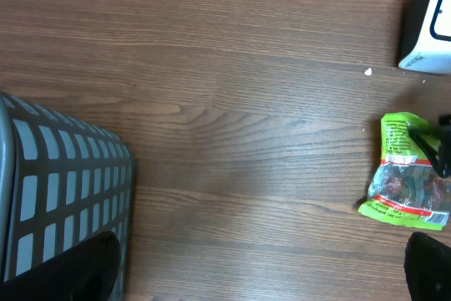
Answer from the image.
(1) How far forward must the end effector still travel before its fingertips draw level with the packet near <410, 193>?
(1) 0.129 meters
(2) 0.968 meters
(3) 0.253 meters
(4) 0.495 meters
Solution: 3
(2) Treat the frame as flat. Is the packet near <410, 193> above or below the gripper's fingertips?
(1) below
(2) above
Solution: 2
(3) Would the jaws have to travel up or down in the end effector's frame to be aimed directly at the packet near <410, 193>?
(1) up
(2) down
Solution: 2
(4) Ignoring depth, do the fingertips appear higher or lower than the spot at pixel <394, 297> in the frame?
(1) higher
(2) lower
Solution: 1
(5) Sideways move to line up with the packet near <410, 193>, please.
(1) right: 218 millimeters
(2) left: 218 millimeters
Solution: 1
